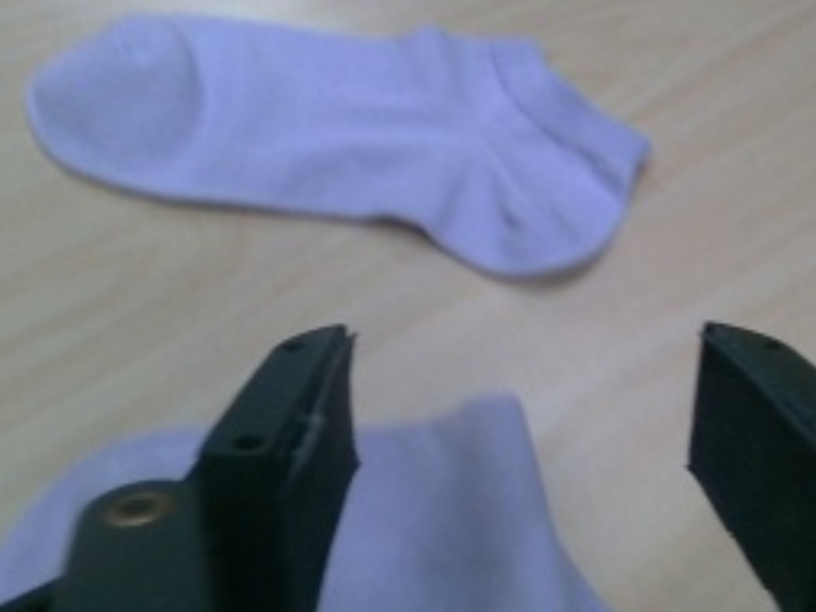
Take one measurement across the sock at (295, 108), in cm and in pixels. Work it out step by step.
Physical size ≈ 19.4 cm
Endpoints: (63, 56), (631, 184)
Size in the image = √((631 - 63)² + (184 - 56)²) = 582 px
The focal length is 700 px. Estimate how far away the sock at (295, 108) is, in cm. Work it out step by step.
Depth = focal length · physical size / size in the image = 700 · 19.4 / 582 = 23.3 cm
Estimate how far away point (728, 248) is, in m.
0.21
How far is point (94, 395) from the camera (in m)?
0.18
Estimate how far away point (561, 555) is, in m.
0.16
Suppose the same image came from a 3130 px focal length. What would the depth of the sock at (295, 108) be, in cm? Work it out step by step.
Depth = focal length · physical size / size in the image = 3130 · 19.4 / 582 = 104.3 cm
